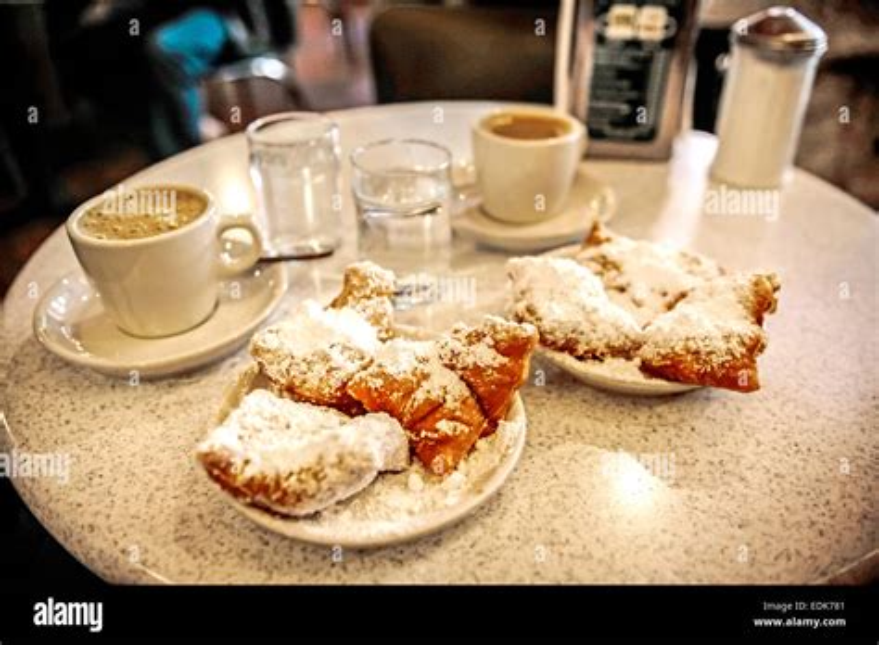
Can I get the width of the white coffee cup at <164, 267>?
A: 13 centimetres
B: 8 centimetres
B

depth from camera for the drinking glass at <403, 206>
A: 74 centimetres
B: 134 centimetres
A

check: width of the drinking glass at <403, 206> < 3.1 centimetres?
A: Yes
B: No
B

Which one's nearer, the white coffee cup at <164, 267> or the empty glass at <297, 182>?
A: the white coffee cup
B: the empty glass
A

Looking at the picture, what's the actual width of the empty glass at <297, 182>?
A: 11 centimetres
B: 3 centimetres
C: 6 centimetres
C

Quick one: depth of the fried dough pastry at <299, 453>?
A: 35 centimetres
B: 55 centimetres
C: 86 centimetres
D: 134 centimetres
B

